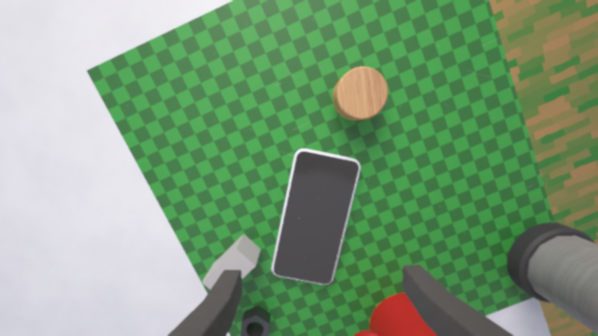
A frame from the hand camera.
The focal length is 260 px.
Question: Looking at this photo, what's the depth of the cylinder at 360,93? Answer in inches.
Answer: Approximately 9.5 in

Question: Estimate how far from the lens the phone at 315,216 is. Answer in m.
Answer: Approximately 0.283 m

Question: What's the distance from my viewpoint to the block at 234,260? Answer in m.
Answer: Approximately 0.260 m

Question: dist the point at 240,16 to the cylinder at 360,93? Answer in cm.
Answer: Approximately 14.4 cm

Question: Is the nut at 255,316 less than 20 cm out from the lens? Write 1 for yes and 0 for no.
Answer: 0

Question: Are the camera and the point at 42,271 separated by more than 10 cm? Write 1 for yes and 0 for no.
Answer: 1

